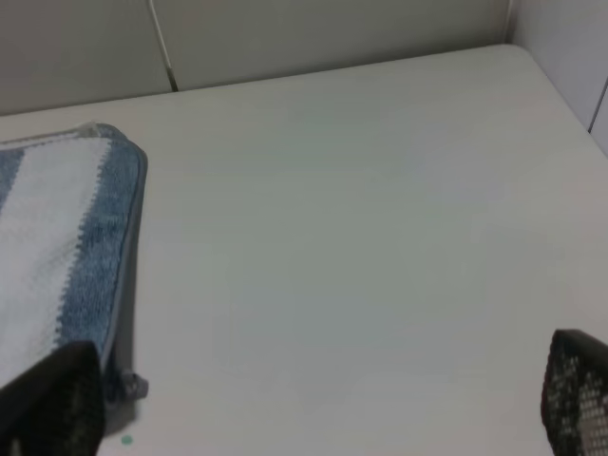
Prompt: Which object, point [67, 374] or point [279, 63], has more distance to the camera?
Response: point [279, 63]

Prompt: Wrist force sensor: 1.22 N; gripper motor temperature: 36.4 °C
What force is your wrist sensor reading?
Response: 1.22 N

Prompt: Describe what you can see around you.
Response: I see a mostly empty, smooth pale surface with light grey upright panels along its back and right side. A striped piece of fabric lies at the left, and dark gripper fingers show at the two lower corners.

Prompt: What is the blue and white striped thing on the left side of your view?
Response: It looks like a folded piece of striped fabric, such as a towel or cloth.

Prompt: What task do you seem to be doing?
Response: Possibly handling a piece of fabric

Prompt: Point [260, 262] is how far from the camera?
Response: 49.2 cm

